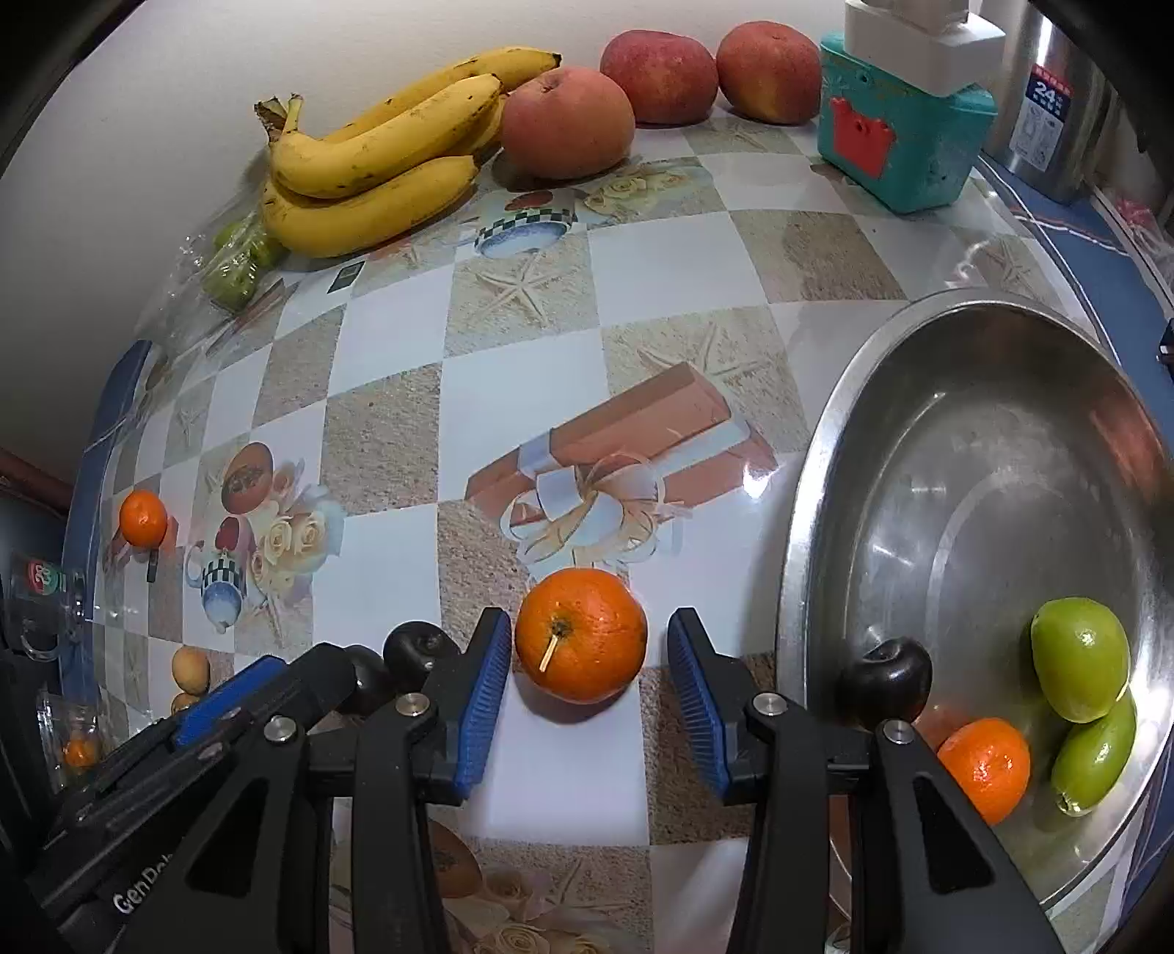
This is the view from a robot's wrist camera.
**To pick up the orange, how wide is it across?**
3.5 centimetres

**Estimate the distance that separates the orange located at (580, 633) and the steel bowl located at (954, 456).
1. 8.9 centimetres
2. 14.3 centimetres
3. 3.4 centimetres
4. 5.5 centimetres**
2. 14.3 centimetres

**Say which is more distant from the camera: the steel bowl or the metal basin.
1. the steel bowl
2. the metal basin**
1. the steel bowl

